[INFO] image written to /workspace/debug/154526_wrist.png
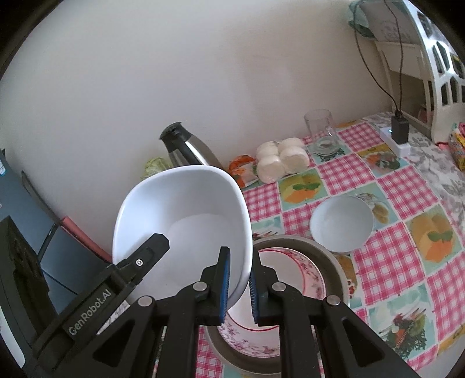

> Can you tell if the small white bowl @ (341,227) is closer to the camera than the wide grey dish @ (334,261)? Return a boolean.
False
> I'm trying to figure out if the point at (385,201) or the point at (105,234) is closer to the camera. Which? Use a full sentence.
Looking at the point at (385,201) and the point at (105,234), the camera sits closer to the point at (385,201).
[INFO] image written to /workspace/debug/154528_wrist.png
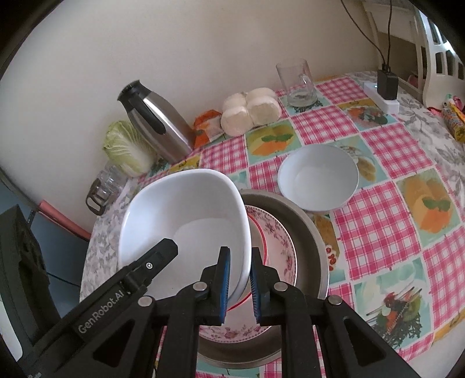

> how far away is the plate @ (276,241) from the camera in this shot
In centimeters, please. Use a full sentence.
The range from the camera to the plate @ (276,241) is 21.0 cm.
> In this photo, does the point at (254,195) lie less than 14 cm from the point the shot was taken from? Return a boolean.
False
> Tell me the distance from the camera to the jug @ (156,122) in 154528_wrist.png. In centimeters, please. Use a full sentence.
The estimated depth of the jug @ (156,122) in 154528_wrist.png from the camera is 35.5 cm.
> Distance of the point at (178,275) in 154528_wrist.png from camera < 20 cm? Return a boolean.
True
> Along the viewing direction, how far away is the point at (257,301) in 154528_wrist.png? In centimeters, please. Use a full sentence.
Along the camera's viewing axis, the point at (257,301) in 154528_wrist.png is 7.0 cm out.
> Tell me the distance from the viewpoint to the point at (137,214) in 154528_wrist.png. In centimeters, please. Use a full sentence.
The z-distance from the camera to the point at (137,214) in 154528_wrist.png is 14.1 cm.
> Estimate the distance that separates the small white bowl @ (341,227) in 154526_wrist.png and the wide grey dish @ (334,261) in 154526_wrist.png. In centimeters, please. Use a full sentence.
The real-world distance between the small white bowl @ (341,227) in 154526_wrist.png and the wide grey dish @ (334,261) in 154526_wrist.png is approximately 9.0 cm.
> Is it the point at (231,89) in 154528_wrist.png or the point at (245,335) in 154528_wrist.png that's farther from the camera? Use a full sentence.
Given the point at (231,89) in 154528_wrist.png and the point at (245,335) in 154528_wrist.png, the farther one from the lens is the point at (231,89) in 154528_wrist.png.
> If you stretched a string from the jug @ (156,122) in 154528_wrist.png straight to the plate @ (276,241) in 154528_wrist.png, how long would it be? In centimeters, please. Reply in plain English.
Straight-line distance, the jug @ (156,122) in 154528_wrist.png to the plate @ (276,241) in 154528_wrist.png: 36.2 cm.
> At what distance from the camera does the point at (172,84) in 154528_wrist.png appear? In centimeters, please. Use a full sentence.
The distance from the camera to the point at (172,84) in 154528_wrist.png comes out to 46.4 cm.
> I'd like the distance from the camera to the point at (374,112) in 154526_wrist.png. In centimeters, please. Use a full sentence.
Measured from the camera, the point at (374,112) in 154526_wrist.png is 46.3 cm away.
